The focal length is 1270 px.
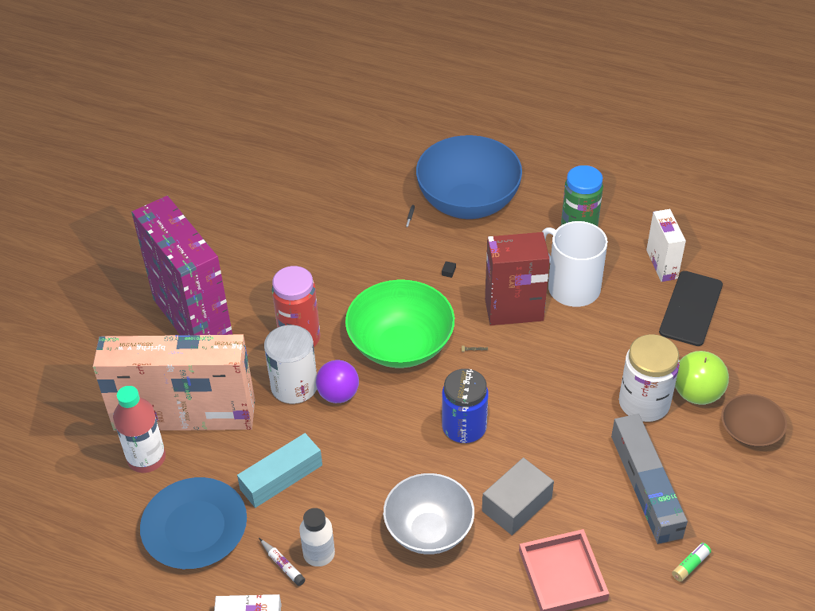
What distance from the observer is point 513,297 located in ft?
6.653

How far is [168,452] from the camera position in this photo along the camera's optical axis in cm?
191.9

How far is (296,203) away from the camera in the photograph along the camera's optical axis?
2.275 metres

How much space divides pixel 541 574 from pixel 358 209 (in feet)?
2.576

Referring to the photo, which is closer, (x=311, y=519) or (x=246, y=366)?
(x=311, y=519)

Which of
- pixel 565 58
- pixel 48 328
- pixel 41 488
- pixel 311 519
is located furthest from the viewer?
pixel 565 58

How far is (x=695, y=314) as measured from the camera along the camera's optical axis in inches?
81.55

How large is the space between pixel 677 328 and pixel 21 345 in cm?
106.6

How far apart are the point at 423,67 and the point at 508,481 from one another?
102.4 centimetres

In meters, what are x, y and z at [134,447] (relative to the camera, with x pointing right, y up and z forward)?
(-0.397, -0.207, 1.846)

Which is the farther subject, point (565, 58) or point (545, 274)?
point (565, 58)

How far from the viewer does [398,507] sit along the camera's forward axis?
182.2 centimetres

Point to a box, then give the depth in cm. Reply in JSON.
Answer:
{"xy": [649, 479], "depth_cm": 181.5}

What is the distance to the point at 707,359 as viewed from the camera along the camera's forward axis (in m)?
1.921

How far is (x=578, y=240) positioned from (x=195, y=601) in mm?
850

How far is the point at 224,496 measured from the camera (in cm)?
185.1

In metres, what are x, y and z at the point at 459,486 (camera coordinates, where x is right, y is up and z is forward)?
(0.075, -0.259, 1.814)

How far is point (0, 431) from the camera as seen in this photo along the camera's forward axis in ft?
6.399
